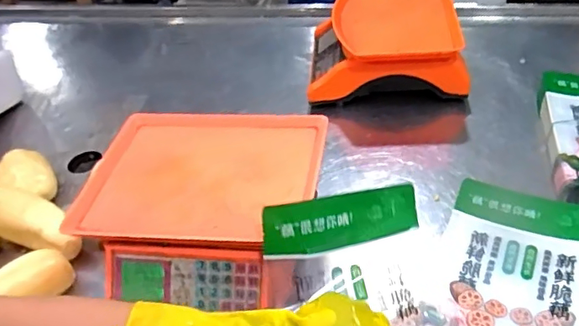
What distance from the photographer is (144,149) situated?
0.740 m

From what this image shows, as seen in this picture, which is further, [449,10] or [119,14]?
[119,14]

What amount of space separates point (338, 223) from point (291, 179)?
0.104 meters

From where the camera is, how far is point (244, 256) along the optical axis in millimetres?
614

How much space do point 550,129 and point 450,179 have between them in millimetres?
188

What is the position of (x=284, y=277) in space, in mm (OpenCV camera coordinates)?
(-4, 137, 606)

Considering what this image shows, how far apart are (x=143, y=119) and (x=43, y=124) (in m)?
0.371

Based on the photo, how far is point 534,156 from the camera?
2.679ft

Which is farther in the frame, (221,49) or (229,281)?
(221,49)

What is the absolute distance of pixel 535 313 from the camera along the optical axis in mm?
563

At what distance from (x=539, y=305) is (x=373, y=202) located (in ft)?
0.755

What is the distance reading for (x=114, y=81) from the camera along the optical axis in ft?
3.670

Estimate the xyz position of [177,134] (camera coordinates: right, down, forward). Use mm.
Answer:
(-157, -40, 763)

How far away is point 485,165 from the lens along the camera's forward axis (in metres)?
0.815

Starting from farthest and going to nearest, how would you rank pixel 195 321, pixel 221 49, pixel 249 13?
1. pixel 249 13
2. pixel 221 49
3. pixel 195 321

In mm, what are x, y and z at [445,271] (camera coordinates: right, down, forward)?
(197, 136, 619)

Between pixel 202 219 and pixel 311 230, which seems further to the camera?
pixel 202 219

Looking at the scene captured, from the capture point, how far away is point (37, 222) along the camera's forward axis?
2.482 ft

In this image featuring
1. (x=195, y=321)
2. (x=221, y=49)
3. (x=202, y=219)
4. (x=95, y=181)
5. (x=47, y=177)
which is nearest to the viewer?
(x=195, y=321)

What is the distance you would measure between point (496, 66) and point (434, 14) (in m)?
0.201

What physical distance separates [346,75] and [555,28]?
1.817 ft

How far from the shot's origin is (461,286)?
60.3 cm

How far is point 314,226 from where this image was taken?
0.578 m
